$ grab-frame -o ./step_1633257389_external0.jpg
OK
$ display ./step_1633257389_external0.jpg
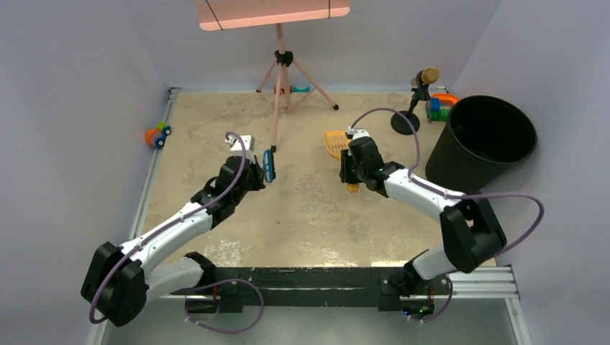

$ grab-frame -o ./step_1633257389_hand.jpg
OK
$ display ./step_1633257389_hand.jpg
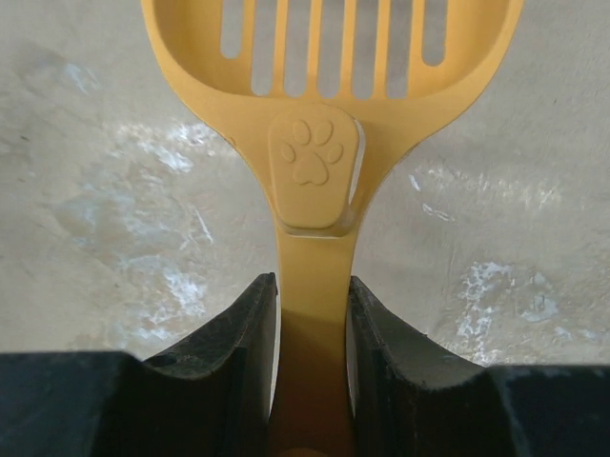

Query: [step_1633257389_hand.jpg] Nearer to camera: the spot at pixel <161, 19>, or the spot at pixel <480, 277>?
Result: the spot at pixel <161, 19>
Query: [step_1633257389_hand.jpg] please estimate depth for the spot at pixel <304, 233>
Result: 4.1 in
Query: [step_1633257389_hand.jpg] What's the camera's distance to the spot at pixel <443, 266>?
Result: 8.2 in
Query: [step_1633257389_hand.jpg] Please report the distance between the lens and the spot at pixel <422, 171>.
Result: 8.0 in
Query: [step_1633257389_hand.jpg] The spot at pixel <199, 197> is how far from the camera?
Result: 8.9 in
